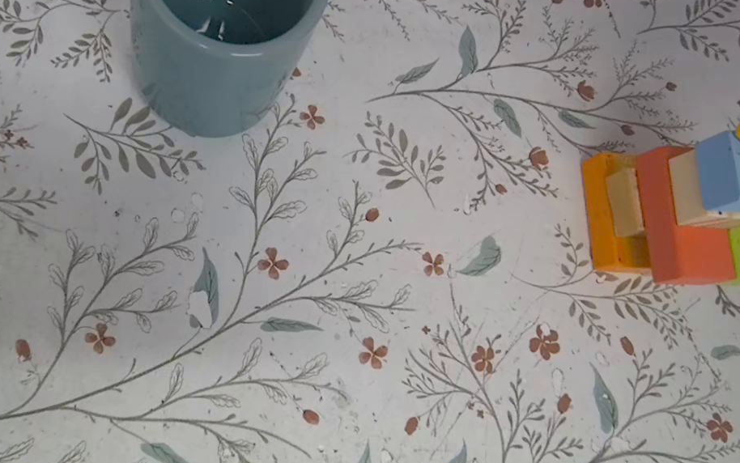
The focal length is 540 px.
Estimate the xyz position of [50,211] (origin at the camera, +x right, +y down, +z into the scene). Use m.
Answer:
(-0.144, -0.010, 0.221)

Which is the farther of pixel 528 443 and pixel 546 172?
pixel 546 172

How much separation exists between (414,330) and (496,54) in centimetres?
15.9

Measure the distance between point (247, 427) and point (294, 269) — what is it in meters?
0.073

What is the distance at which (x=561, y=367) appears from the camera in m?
0.312

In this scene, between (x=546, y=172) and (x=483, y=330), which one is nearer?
(x=483, y=330)

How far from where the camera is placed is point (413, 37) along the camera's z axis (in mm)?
327

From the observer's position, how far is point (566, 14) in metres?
0.375

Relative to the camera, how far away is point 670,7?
16.12 inches

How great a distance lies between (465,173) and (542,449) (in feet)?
0.445

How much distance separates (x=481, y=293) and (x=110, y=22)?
0.744 ft

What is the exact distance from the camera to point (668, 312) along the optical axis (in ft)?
1.144

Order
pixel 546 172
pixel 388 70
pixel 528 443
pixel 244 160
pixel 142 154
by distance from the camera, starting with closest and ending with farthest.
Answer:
1. pixel 142 154
2. pixel 244 160
3. pixel 528 443
4. pixel 388 70
5. pixel 546 172

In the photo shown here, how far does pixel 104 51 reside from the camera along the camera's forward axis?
0.251 meters

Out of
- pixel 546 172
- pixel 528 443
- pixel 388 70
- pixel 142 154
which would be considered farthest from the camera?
pixel 546 172

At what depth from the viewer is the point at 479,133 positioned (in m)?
0.329

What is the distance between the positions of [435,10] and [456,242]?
0.411 feet

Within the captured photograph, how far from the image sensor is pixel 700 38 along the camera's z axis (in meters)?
0.412

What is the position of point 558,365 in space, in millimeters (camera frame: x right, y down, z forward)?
(90, 65, 312)

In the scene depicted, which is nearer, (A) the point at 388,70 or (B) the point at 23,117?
(B) the point at 23,117

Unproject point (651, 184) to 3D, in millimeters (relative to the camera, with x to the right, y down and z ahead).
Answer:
(127, -19, 313)

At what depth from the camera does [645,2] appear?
15.84 inches

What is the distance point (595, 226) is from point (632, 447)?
0.107 m
